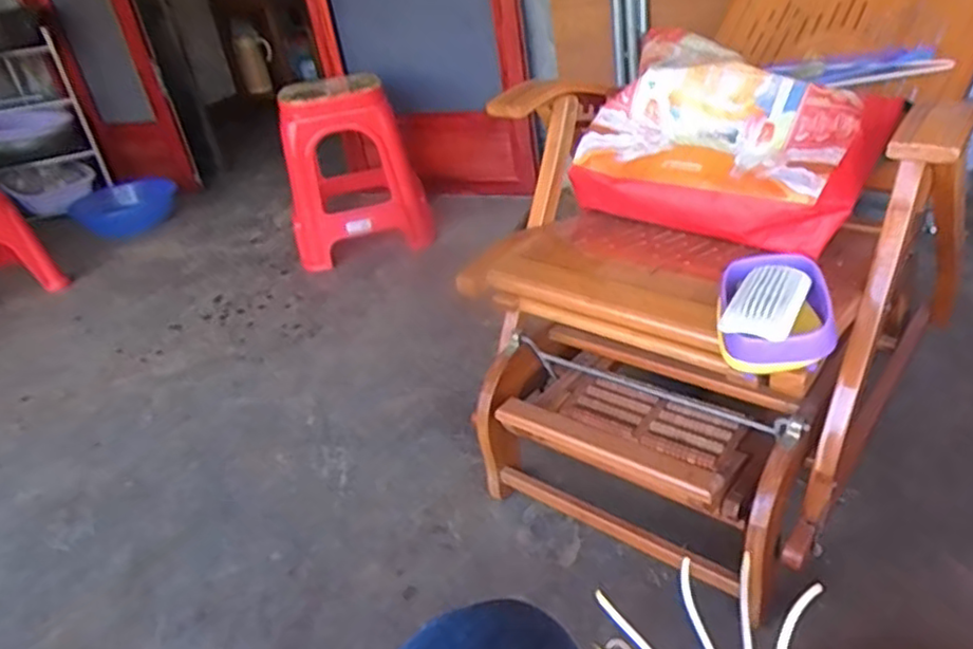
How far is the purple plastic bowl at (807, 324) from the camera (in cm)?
73.1
